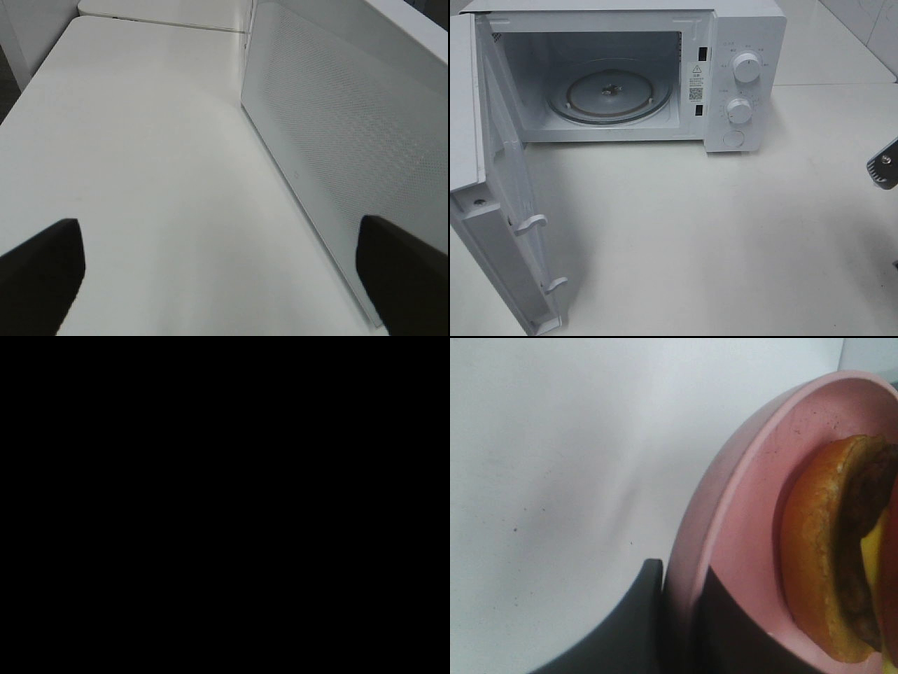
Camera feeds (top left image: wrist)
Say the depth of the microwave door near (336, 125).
353 mm.
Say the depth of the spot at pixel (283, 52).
404 mm.
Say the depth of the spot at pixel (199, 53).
609 mm.
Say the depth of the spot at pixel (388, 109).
292 mm.
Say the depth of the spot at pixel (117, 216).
399 mm.
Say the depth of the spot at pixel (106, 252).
371 mm.
